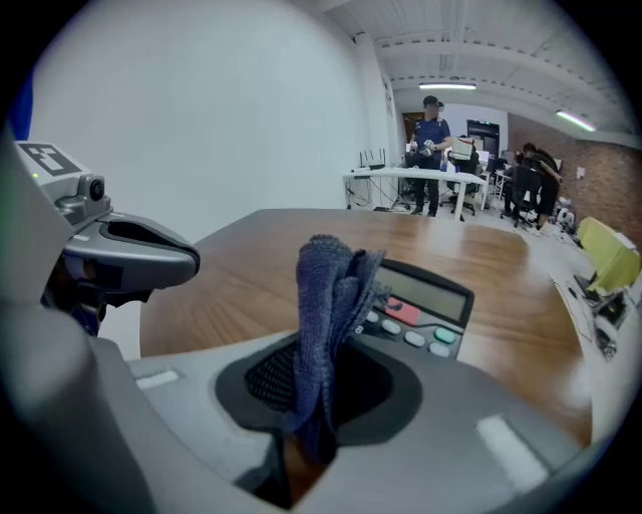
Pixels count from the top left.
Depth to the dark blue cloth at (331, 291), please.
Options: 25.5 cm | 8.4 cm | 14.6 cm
8.4 cm
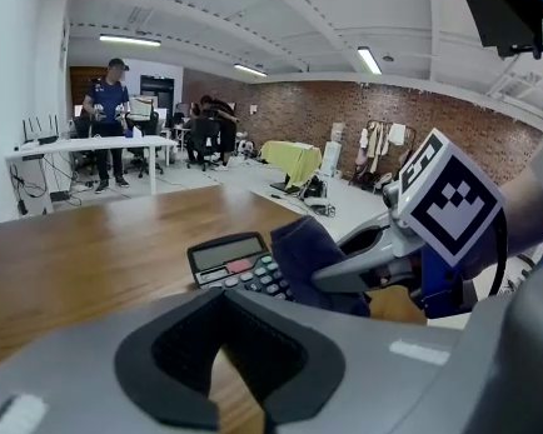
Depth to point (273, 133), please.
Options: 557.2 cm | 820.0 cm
557.2 cm
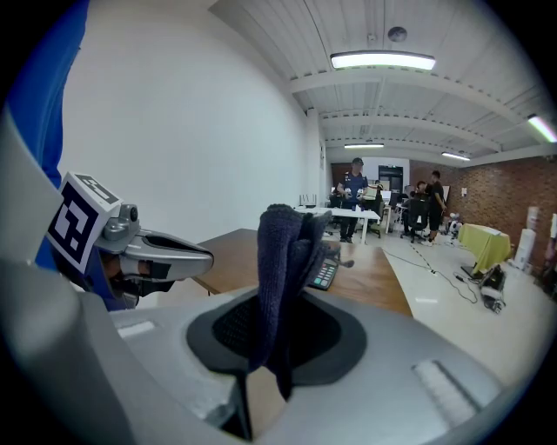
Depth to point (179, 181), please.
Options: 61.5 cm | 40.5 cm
61.5 cm
